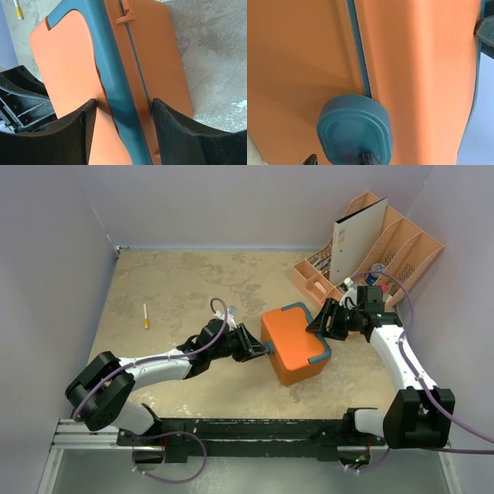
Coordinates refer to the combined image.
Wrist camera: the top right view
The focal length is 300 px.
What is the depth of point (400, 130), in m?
0.155
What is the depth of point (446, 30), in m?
0.146
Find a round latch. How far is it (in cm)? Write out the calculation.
Pixel: (353, 129)
Endpoints: (320, 141), (390, 125)
Span in pixels = √((390 - 320)² + (141 - 125)²) = 72 px
Actual span ≈ 3.7 cm
Distance = focal length × actual span / span in pixels = 300 × 3.7 / 72 = 15.4 cm
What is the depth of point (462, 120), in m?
0.235
